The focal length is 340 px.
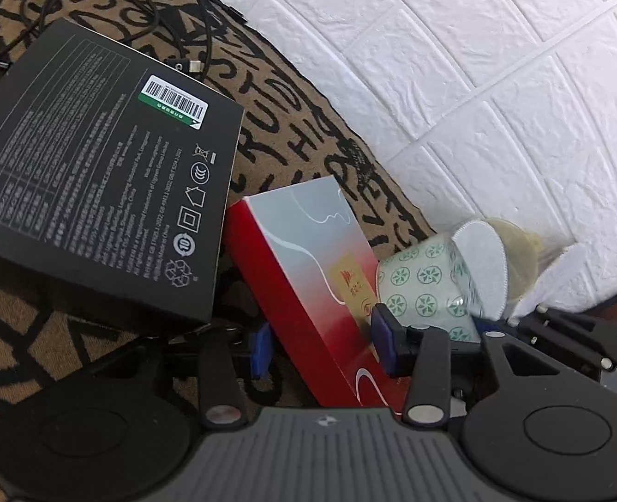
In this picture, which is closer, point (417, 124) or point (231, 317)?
point (231, 317)

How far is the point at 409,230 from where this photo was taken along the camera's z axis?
0.834 feet

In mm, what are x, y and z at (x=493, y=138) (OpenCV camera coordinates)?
(145, -88, 232)

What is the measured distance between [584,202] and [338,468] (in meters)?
0.336

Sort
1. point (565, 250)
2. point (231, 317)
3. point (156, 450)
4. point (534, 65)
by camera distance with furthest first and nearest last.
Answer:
point (565, 250) → point (534, 65) → point (231, 317) → point (156, 450)

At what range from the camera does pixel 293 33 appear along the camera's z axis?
0.204 meters

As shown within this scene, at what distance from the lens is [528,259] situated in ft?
0.887

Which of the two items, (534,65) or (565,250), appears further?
(565,250)

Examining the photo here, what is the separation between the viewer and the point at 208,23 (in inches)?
7.25

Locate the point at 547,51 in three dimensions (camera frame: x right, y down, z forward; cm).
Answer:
(16.7, -14.0, 16.7)

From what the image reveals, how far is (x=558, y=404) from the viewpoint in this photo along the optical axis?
51 millimetres

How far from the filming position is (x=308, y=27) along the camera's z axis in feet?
0.654

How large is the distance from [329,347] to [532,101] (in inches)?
9.12

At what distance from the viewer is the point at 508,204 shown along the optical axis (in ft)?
0.883

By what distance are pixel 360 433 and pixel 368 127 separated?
235 mm

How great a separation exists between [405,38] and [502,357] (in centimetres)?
20.8

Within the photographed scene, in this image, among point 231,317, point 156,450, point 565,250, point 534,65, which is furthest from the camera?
point 565,250

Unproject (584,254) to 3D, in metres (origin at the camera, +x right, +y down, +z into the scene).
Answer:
(0.303, 0.006, 0.288)

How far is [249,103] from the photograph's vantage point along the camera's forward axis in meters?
0.180

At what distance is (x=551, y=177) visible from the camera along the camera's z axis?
241 mm

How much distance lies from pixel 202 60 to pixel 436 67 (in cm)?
15.5

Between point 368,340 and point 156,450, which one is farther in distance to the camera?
point 368,340

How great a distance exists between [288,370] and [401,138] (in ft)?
0.647
